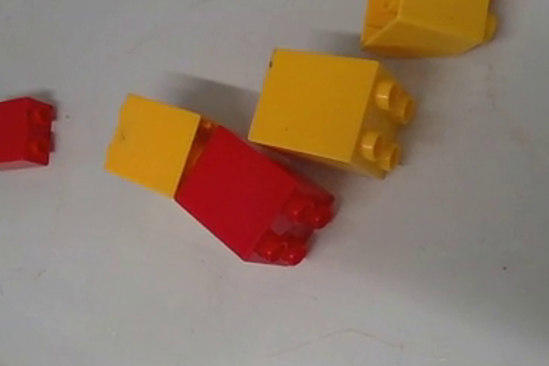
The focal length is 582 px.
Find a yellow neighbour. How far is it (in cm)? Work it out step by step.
Position in the image: (155, 144)
Endpoints: (137, 183), (165, 103)
Apparent span = sqrt((165 - 137)**2 + (183 - 103)**2) = 85 px
Real span ~ 3.1 cm
Distance = focal length * real span / apparent span = 582 * 3.1 / 85 = 21.2 cm
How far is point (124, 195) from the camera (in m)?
0.262
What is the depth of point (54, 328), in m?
0.279
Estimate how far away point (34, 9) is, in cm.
30.7
